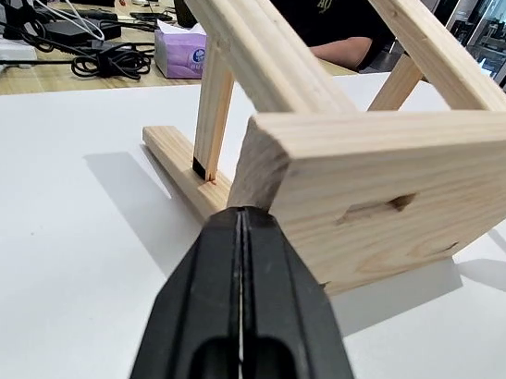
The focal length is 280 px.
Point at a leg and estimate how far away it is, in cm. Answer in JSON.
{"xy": [405, 75], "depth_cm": 21.7}
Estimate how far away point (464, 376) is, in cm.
18.0
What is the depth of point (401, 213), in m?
0.144
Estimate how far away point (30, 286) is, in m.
0.176
